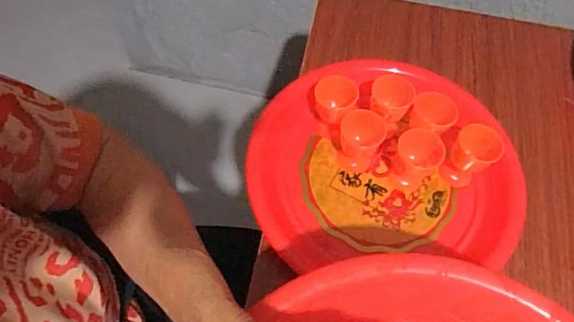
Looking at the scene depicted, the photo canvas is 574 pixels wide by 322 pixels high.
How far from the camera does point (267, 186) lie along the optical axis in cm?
45.2

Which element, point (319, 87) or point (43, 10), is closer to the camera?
point (319, 87)

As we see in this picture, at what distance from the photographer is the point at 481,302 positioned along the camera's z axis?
12.84 inches

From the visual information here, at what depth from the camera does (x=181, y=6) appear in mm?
960

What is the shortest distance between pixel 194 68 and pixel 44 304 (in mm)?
917

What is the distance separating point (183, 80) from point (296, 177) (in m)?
0.811

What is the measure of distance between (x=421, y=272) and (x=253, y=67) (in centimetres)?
84.3

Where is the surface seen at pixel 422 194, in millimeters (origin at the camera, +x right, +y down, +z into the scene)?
(133, 33, 459)

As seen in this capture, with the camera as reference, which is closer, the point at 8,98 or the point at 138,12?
the point at 8,98

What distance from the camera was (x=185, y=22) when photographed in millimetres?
1003

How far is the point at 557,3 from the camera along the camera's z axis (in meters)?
0.776

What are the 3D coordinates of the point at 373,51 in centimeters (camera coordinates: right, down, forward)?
(10.5, -13.3, 56.6)

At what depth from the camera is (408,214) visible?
1.472ft

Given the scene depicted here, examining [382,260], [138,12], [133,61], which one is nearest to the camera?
[382,260]

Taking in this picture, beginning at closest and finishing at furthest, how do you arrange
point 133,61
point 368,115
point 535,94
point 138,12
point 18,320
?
point 18,320
point 368,115
point 535,94
point 138,12
point 133,61

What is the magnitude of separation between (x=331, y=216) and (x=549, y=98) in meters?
0.294

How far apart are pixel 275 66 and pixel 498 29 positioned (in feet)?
1.915

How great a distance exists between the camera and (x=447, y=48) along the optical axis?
22.14 inches

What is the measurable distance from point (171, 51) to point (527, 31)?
0.792 m

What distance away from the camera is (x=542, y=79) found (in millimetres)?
540

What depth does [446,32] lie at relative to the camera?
57.3cm

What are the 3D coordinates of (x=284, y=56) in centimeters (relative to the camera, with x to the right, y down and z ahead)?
(-0.6, -23.4, 104.3)

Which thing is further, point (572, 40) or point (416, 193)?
point (572, 40)
